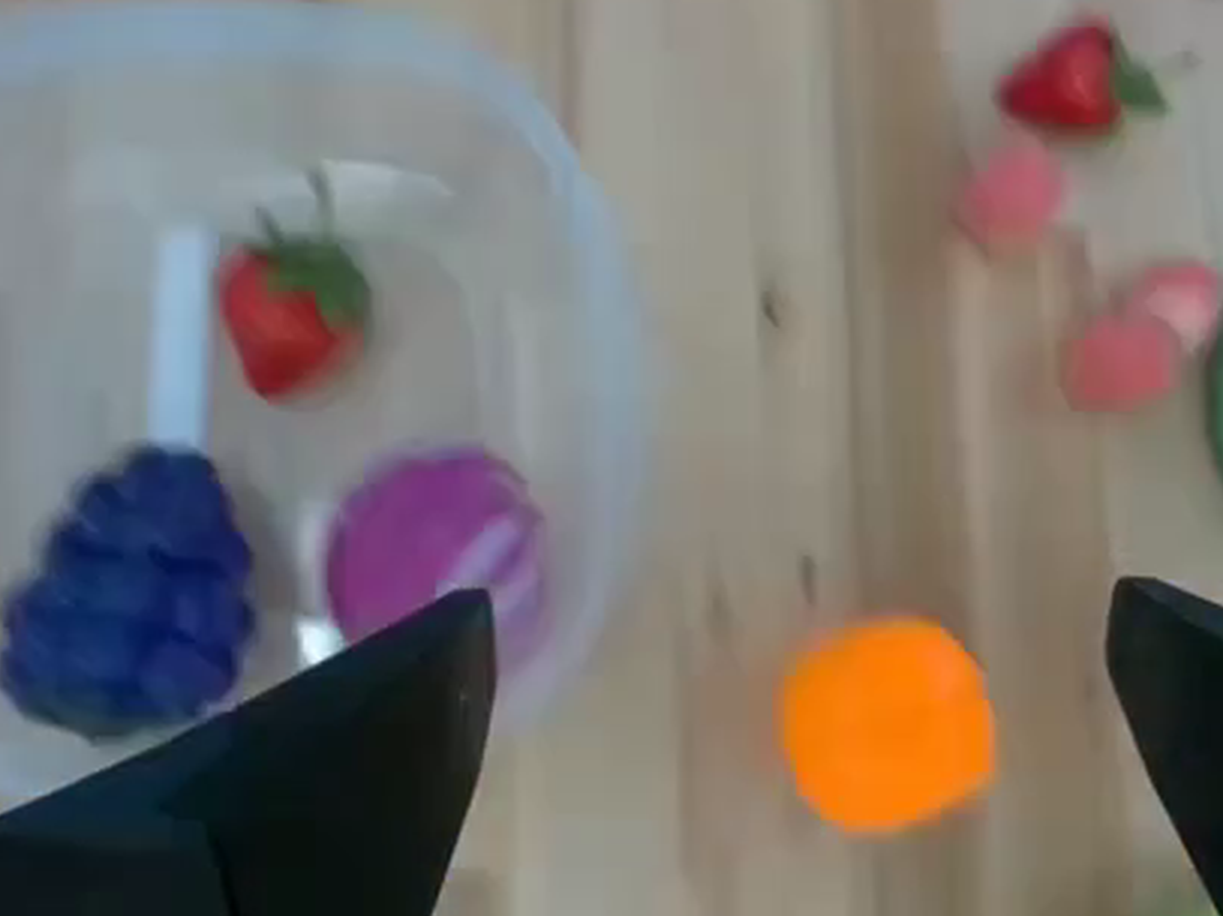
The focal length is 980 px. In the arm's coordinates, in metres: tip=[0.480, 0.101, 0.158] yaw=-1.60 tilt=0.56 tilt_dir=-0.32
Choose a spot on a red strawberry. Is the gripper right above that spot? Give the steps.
Red strawberry: pixel (1077, 82)
Where the gripper would land: (647, 634)
Error right in the picture ≈ 0.118 m
Error up in the picture ≈ 0.154 m
Picture right, in the arm's axes = (cos(yaw), sin(yaw)) = (cos(-1.60), sin(-1.60)) = (-0.029, -1.000)
Picture up, in the arm's axes = (-sin(yaw), cos(yaw)) = (1.000, -0.029)
Move = error right × picture right + error up × picture up = 0.118 × (-0.029, -1.000) + 0.154 × (1.000, -0.029) = (0.151, -0.122) m
New position = tip + move = (0.480, 0.101) + (0.151, -0.122) = (0.631, -0.021) m
Length of the move = √(0.151² + (-0.122)²) = 0.194 m
Lined up (within 0.02 m)? 0.194 ≥ 0.02, so no
